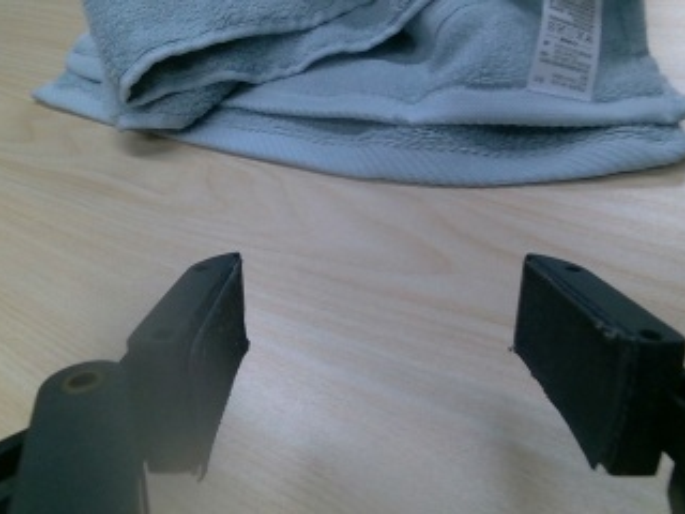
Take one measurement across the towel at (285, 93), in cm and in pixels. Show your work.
Physical size ≈ 33.8 cm
Endpoints: (35, 93), (679, 93)
Apparent size = 679 − 35 = 644 px
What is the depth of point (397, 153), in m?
0.19
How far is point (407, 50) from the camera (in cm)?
22.3
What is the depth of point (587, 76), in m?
0.18
